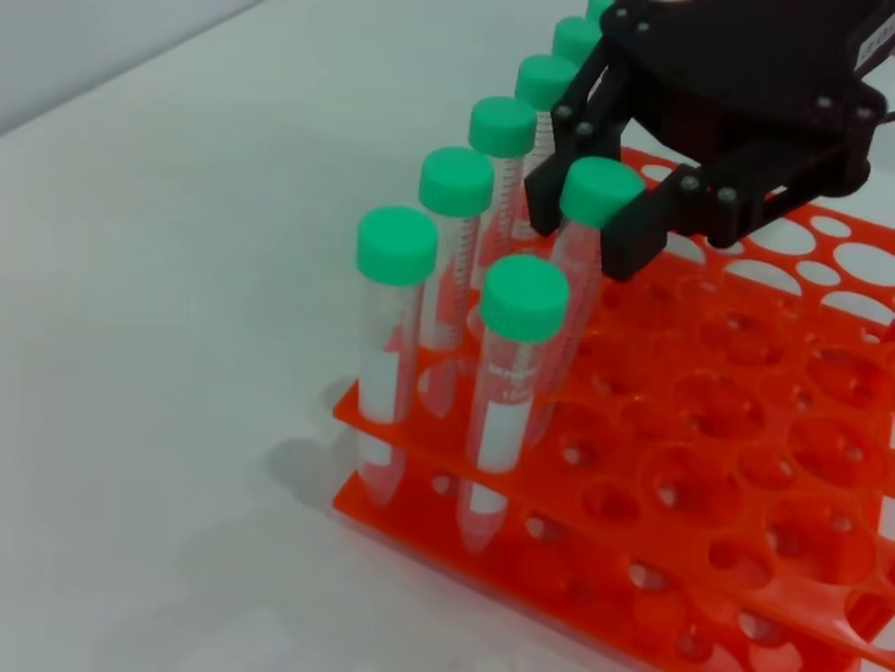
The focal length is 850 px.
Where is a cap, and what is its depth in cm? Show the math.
Pixel: (523, 307)
Opposite edges: (516, 340), (533, 256)
Size in pixels = sqrt((533 - 516)^2 + (340 - 256)^2) = 86 px
Real size ≈ 2.1 cm
Depth = focal length * real size / size in pixels = 850 * 2.1 / 86 = 20.8 cm
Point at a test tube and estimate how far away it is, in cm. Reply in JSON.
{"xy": [396, 237], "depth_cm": 20.9}
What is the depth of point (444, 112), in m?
0.488
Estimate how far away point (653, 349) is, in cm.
29.2
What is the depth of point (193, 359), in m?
0.330
